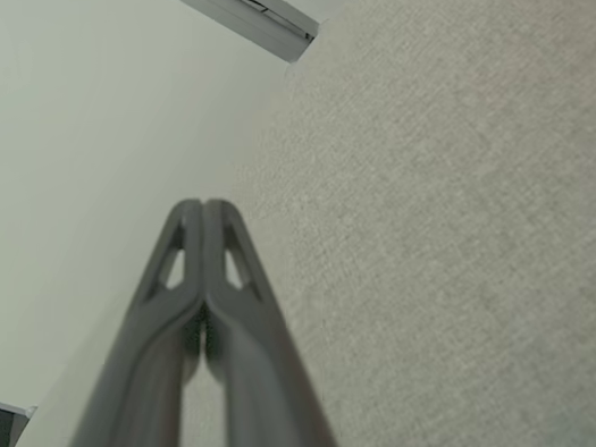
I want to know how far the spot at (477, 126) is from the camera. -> roughly 223 millimeters
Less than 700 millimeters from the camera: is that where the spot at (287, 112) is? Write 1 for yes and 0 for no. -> 1
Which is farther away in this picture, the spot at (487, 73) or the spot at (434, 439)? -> the spot at (487, 73)
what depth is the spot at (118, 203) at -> roughly 831 millimeters
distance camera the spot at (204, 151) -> roughly 788 millimeters
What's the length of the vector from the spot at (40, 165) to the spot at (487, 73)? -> roughly 698 millimeters
